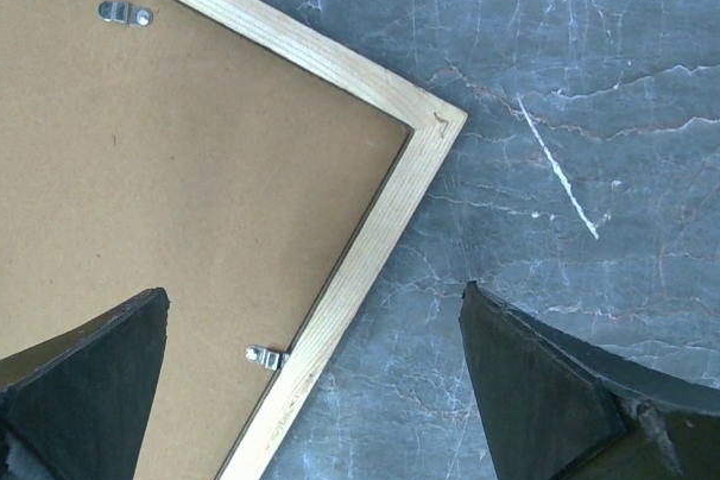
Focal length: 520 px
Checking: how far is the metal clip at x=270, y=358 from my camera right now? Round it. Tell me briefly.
That's 0.23 meters.
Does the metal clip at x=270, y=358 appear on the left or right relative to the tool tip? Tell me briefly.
Should be left.
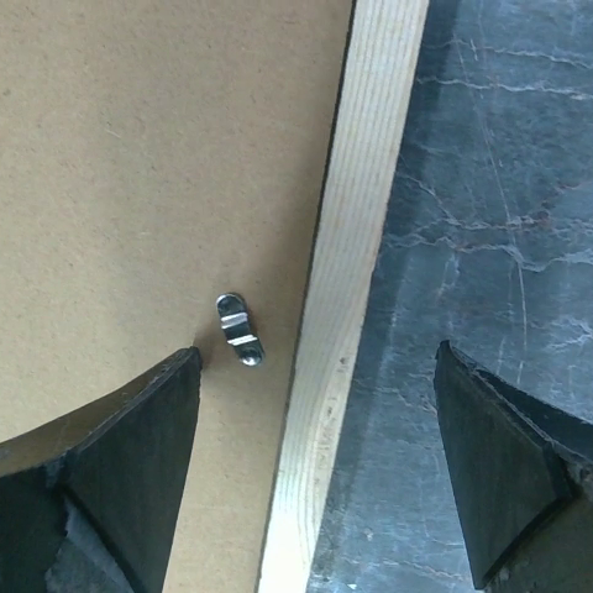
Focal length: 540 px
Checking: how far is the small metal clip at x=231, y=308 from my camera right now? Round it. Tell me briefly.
That's 0.16 meters.
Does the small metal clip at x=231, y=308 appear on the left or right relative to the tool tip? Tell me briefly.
Should be left.
